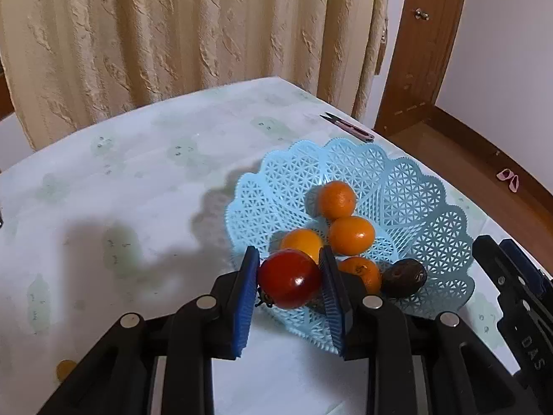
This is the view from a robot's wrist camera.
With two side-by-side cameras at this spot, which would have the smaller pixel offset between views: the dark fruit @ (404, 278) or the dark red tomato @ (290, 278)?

The dark fruit.

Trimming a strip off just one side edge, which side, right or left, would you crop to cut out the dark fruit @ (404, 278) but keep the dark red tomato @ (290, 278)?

Right.

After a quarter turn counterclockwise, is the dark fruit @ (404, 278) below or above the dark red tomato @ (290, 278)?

Above.

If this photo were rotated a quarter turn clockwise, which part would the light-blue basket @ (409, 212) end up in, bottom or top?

Bottom.

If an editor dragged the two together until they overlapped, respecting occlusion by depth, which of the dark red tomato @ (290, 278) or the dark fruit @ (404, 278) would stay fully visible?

The dark red tomato.

